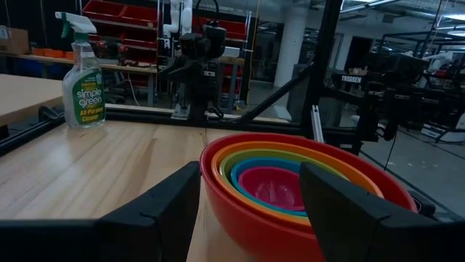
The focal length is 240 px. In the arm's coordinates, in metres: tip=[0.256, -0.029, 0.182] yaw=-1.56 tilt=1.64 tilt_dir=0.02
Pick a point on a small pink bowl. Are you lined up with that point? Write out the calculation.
Small pink bowl: at (272, 185)
Spot straight below the gripper: below the picture
Gap right in the picture ≈ 0.065 m
Gap up in the picture ≈ 0.235 m
Picture right, in the arm's axes = (cos(yaw), sin(yaw)) = (cos(-1.56), sin(-1.56)) = (0.011, -1.000)
Picture up, in the arm's axes = (-sin(yaw), cos(yaw)) = (1.000, 0.011)
Move = gap right × picture right + gap up × picture up = 0.065 × (0.011, -1.000) + 0.235 × (1.000, 0.011) = (0.236, -0.062) m
Goal = tip + move = (0.256, -0.029) + (0.236, -0.062) = (0.492, -0.091) m
Distance to move = √(0.236² + (-0.062)²) = 0.244 m
Lined up (within 0.02 m)? 0.244 ≥ 0.02, so no
